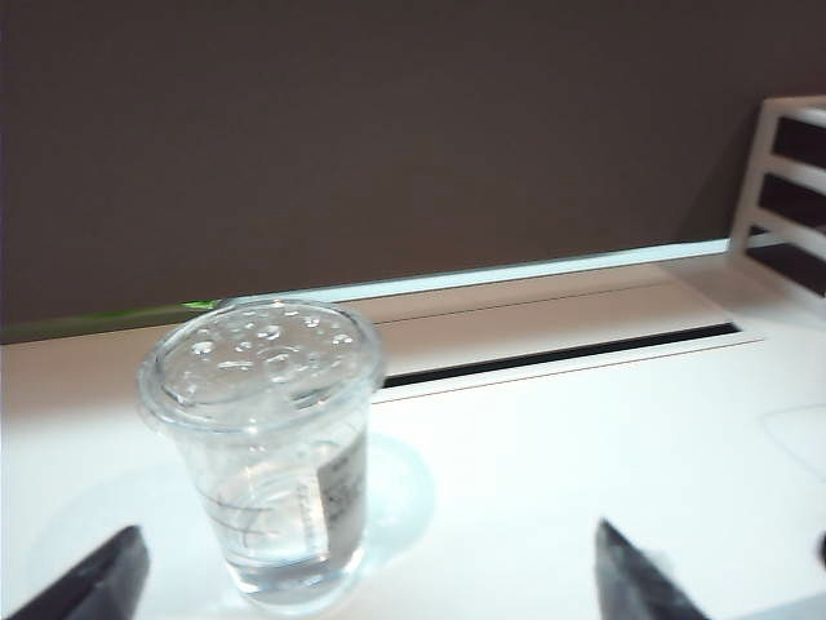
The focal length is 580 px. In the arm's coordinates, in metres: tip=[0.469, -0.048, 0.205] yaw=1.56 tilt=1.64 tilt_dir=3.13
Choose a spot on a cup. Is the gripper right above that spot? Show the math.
Cup: at (260, 388)
Going straight down, the gripper lands: below the picture
Error right in the picture ≈ -0.059 m
Error up in the picture ≈ 0.126 m
Picture right, in the arm's axes = (cos(yaw), sin(yaw)) = (cos(1.56), sin(1.56)) = (0.011, 1.000)
Picture up, in the arm's axes = (-sin(yaw), cos(yaw)) = (-1.000, 0.011)
Move = error right × picture right + error up × picture up = -0.059 × (0.011, 1.000) + 0.126 × (-1.000, 0.011) = (-0.127, -0.058) m
Target = tip + move = (0.469, -0.048) + (-0.127, -0.058) = (0.342, -0.106) m
Distance to move = √((-0.127)² + (-0.058)²) = 0.140 m
Lined up (within 0.02 m)? 0.140 ≥ 0.02, so no
